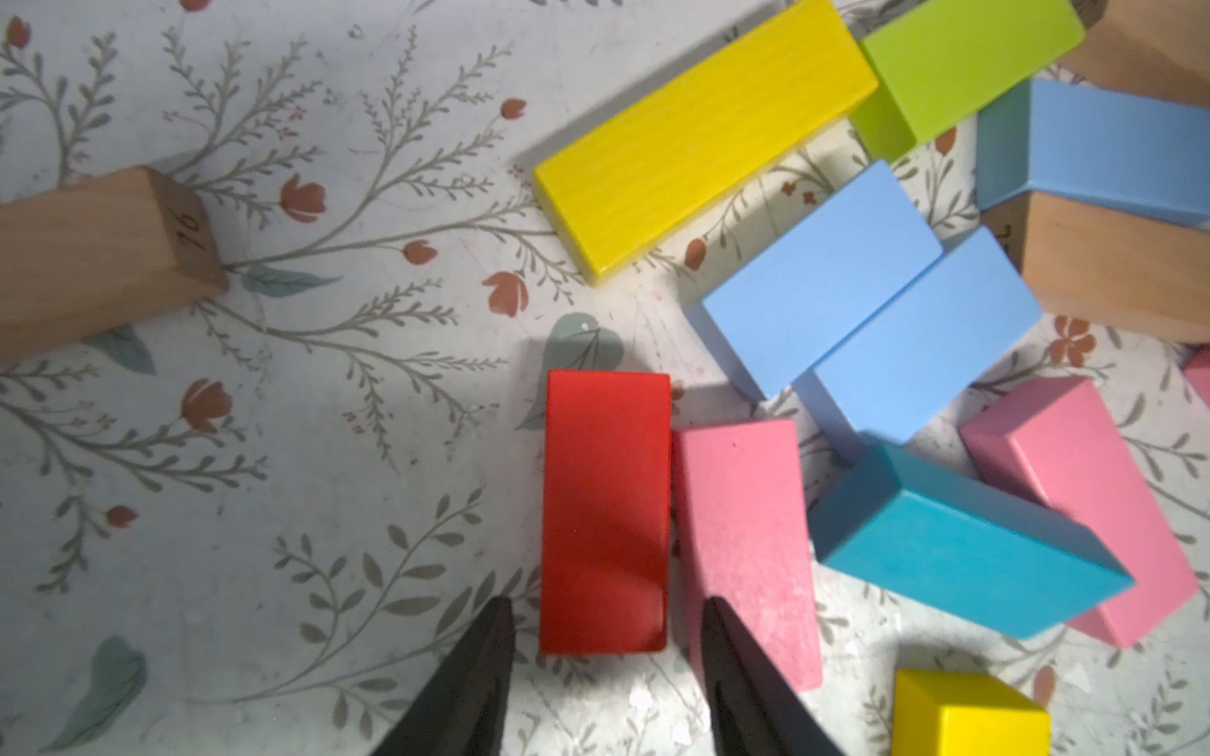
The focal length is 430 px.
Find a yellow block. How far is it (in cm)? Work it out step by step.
Pixel: (788, 80)
Edge pixels: (558, 231), (853, 40)
Apparent size = √((853 − 558)² + (231 − 40)²) = 351 px
Real size ≈ 9.1 cm
Distance = focal length × real size ÷ apparent size = 430 × 9.1 ÷ 351 = 11.1 cm
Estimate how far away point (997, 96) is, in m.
0.115
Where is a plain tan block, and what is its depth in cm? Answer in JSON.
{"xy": [107, 245], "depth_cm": 9.0}
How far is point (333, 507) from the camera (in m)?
0.105
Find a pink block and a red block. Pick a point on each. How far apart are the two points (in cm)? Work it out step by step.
Pink block: at (741, 508), depth ≈ 10.2 cm
Red block: at (607, 411), depth ≈ 9.9 cm
Offset across the image ≈ 3.9 cm
Depth offset = 10.2 − 9.9 = 0.3 cm
Straight-line distance = √(offset across the image² + depth offset²) = √(3.9² + 0.3²) = 3.9 cm
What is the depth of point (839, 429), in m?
0.112
